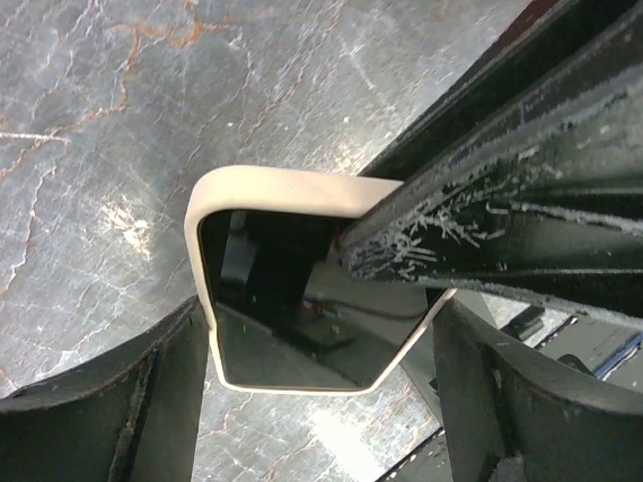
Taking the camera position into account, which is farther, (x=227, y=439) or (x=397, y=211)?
(x=227, y=439)

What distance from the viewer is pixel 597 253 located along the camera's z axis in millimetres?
88

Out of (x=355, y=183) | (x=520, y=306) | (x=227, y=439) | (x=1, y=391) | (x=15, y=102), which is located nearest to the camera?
(x=355, y=183)

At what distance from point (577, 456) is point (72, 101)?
0.230 m

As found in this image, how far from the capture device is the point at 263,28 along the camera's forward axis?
0.728 ft

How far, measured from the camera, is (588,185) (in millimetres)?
79

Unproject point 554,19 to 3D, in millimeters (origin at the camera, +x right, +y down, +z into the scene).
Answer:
(44, -41, 82)

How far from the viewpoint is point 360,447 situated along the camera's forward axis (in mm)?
300

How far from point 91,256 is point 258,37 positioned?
138 mm

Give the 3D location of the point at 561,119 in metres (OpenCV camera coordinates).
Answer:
(0.037, -0.019, 0.067)

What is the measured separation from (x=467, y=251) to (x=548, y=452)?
0.041m

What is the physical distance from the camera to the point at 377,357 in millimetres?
148

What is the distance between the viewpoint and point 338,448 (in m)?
0.295

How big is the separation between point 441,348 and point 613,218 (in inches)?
2.77

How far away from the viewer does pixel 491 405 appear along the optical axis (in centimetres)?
9.3

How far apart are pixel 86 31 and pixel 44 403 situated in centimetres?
19.4

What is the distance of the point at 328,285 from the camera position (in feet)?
0.391

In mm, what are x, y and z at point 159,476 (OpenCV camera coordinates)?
(-35, 52, 95)

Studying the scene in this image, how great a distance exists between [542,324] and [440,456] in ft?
0.404

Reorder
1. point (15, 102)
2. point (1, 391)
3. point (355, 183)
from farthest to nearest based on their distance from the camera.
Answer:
point (1, 391), point (15, 102), point (355, 183)

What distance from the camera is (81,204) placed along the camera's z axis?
8.57 inches

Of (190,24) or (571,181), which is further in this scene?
(190,24)
